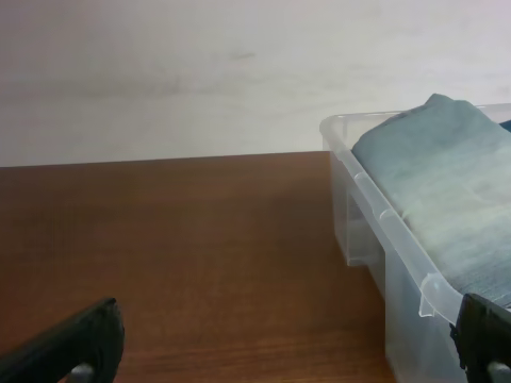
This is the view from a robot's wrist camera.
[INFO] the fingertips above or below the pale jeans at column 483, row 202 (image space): below
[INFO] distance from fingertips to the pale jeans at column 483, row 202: 20.6 cm
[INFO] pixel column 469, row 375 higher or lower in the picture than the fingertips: lower
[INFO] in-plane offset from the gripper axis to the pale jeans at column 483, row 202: right: 13.7 cm, down: 4.2 cm
